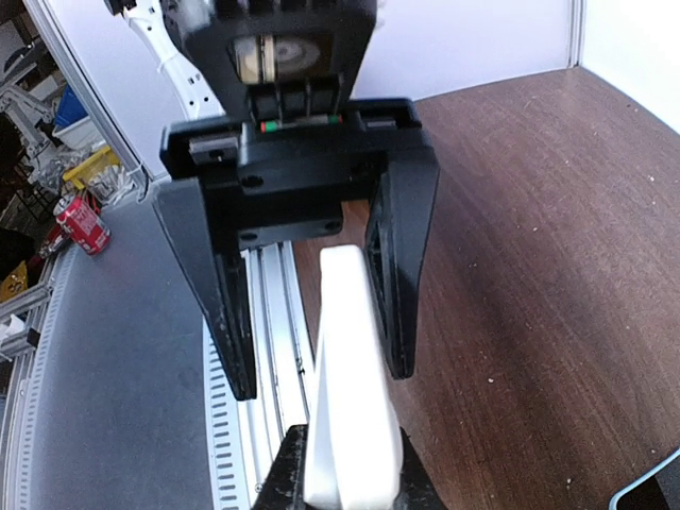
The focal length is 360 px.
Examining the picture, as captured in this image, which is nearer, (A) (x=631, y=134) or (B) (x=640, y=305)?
(B) (x=640, y=305)

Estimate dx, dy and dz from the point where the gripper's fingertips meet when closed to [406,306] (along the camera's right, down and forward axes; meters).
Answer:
(0.019, -0.036, 0.028)

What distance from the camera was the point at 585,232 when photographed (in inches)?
14.45

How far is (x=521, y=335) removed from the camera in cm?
31.7

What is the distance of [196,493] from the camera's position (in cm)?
28.1

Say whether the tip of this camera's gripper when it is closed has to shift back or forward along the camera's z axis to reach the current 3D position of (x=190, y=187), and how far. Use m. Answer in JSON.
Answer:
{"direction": "forward", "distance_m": 0.019}

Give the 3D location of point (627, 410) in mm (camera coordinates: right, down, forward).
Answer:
(258, 145, 238)

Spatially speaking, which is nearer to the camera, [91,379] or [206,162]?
[206,162]

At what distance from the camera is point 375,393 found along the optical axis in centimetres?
6.9

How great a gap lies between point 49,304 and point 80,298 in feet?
0.35

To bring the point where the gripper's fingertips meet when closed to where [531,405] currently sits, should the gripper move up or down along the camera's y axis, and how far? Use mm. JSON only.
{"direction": "down", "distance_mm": 82}

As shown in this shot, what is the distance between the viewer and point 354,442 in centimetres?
6.0

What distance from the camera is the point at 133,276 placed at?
1.643ft

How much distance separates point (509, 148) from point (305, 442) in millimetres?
523

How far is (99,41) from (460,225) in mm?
656

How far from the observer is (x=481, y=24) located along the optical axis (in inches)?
23.10

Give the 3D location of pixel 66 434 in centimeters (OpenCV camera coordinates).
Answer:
(-38.0, 24.7, 34.4)

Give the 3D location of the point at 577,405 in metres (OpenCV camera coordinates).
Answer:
(0.209, 0.137, 0.258)

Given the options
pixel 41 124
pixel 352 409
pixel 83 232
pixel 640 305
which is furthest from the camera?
pixel 41 124

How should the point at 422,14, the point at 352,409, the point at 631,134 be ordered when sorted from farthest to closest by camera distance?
1. the point at 422,14
2. the point at 631,134
3. the point at 352,409

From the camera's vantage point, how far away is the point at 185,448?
0.31m

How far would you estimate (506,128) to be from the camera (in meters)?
0.52

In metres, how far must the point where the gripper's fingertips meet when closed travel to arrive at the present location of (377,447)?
0.04

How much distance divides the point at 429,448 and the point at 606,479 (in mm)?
165

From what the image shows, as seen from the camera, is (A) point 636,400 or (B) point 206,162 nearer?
(B) point 206,162

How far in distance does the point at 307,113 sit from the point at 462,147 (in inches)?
17.76

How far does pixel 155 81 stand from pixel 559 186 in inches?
26.64
